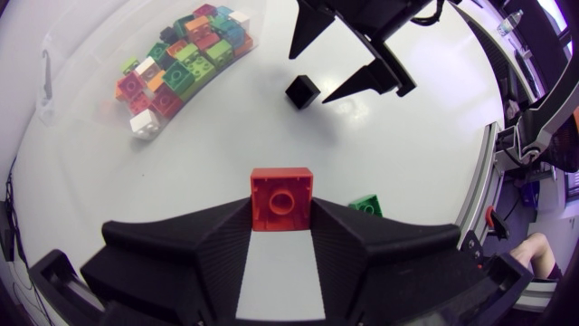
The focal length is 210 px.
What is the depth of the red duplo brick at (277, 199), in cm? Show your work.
True size ≈ 3.0 cm
Endpoints: (251, 199), (310, 199)
Apparent size = 310 - 251 = 59 px
Distance = focal length × true size / apparent size = 210 × 3.0 / 59 = 10.7 cm
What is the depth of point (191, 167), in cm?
24.0
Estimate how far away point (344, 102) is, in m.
0.28
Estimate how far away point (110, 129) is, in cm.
24.3
